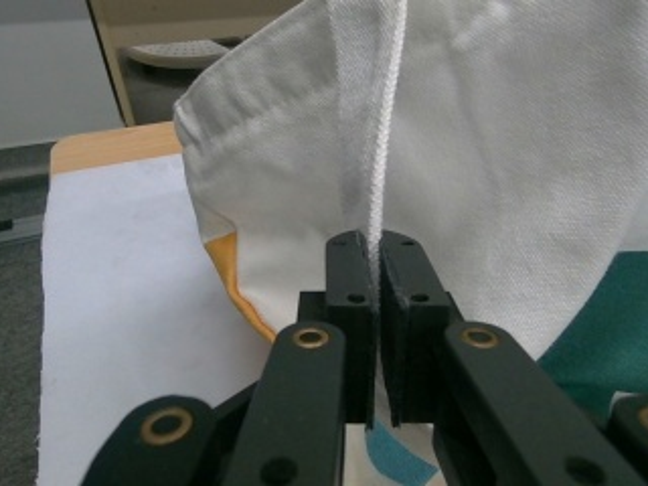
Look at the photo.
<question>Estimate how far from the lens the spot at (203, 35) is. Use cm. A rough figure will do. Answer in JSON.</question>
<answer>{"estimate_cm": 134}</answer>
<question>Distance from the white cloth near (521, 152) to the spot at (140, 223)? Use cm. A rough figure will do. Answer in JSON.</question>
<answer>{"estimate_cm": 28}</answer>
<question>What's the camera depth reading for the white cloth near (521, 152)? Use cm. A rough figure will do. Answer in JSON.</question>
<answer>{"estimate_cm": 14}</answer>
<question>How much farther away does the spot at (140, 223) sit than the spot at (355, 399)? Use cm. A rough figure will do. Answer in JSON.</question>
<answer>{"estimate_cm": 25}</answer>
